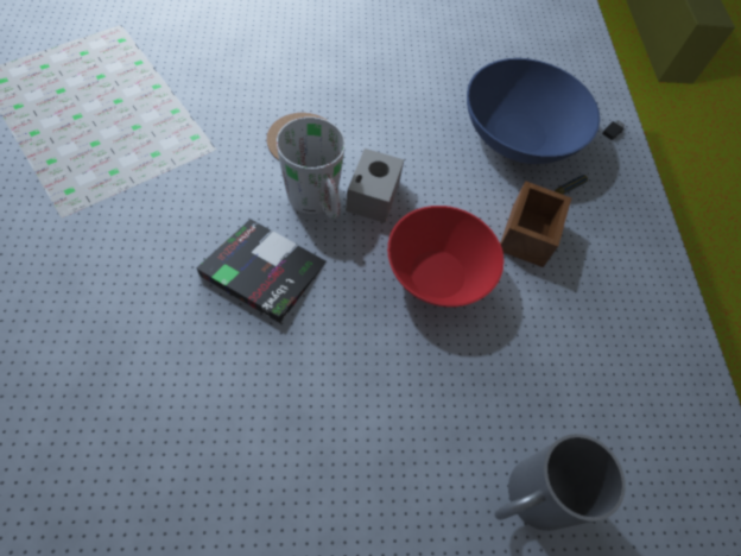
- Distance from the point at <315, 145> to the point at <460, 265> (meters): 0.24 metres
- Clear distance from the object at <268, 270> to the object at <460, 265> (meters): 0.08 metres
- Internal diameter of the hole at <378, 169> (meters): 0.03 metres
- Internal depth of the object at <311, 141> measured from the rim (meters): 0.09 metres
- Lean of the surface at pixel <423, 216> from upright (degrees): 25 degrees
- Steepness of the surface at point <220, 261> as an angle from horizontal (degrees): 11 degrees
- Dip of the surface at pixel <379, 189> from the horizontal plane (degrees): 0 degrees
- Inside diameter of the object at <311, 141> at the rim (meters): 0.08 metres
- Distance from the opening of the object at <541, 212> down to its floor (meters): 0.04 metres
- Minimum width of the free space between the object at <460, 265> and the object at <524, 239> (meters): 0.02 metres
